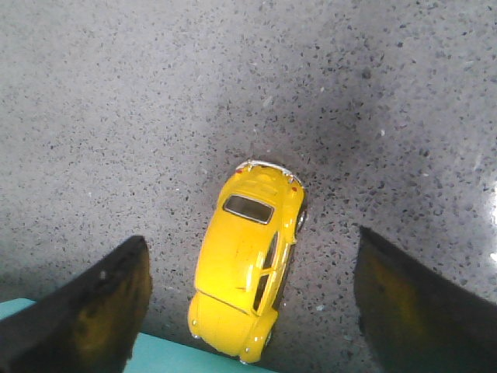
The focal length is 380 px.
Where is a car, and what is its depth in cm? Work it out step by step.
Location: (259, 215)
Endpoints: (219, 351), (272, 164)
Size in pixels = √((272 - 219)² + (351 - 164)²) = 194 px
True size ≈ 10.4 cm
Depth = focal length × true size / size in pixels = 380 × 10.4 / 194 = 20.4 cm
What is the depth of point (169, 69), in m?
0.246
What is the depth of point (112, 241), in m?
0.266
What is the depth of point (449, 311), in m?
0.075
